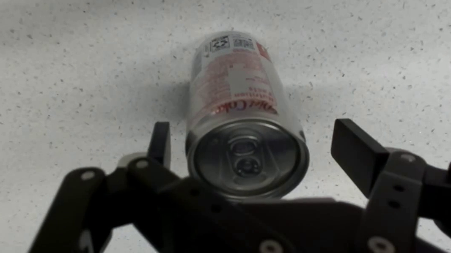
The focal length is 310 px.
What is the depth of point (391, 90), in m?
0.236
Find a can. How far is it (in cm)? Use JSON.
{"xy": [246, 149], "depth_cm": 13.6}
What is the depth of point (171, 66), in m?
0.230
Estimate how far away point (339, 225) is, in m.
0.085
